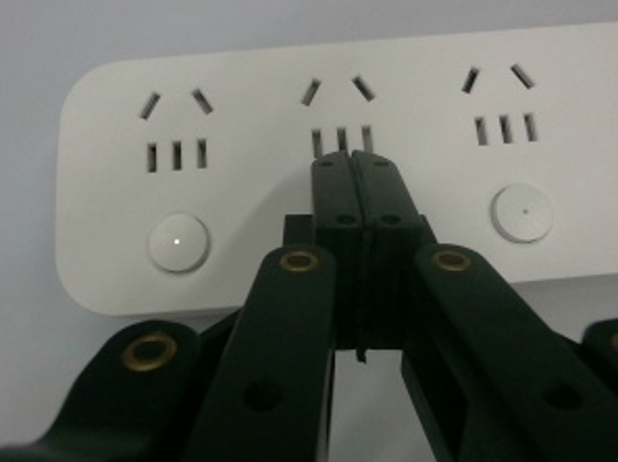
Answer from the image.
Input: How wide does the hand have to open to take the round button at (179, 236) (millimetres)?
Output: 14 mm
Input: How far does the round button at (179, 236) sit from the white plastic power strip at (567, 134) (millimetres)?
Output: 101 mm
